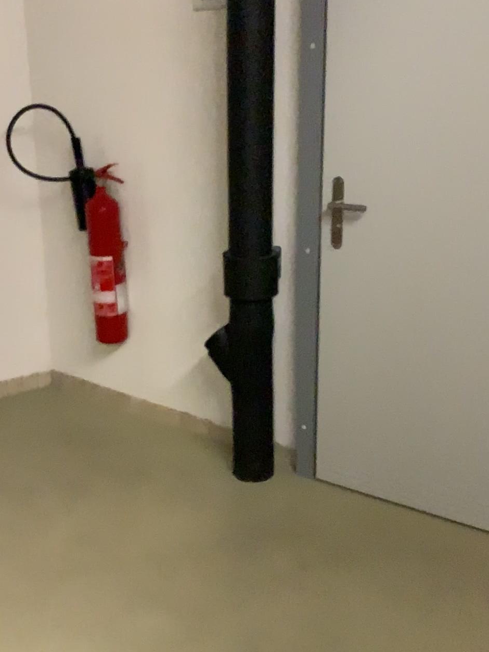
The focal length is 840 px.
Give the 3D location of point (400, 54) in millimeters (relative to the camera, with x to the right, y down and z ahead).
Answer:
(455, -793, 2444)

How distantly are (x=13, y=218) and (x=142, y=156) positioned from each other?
2.50 ft

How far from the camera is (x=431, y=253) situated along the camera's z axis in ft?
8.39

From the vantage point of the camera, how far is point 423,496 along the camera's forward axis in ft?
9.17

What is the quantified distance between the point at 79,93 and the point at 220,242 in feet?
2.97

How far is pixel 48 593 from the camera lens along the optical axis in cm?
240

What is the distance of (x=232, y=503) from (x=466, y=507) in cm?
77

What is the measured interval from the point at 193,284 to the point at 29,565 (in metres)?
1.23

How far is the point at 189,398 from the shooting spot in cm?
341

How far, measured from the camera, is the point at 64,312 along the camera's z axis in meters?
3.78

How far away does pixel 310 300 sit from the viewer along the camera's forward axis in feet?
9.67

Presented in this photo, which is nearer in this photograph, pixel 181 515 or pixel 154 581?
pixel 154 581

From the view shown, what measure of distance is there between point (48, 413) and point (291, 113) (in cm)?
168

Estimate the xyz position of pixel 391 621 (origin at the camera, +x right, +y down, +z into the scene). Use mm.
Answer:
(399, 797, 2292)

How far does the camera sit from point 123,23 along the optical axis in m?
3.13

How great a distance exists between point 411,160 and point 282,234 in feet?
1.86

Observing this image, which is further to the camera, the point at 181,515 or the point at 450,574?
the point at 181,515

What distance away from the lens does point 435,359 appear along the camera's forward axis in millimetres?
2644

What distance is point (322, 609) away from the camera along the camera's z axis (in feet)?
7.67

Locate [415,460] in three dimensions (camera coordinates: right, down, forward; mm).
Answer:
(563, 443, 2779)
